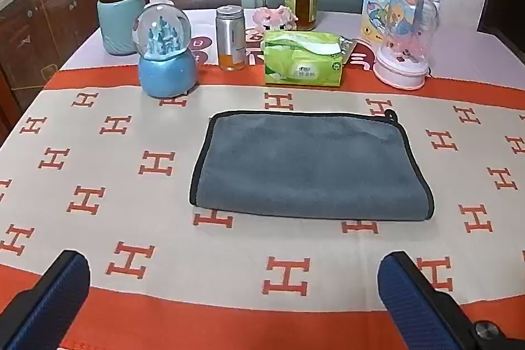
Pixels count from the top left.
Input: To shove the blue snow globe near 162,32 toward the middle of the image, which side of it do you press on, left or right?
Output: left
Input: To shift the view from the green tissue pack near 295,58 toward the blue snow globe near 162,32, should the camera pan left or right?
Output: left
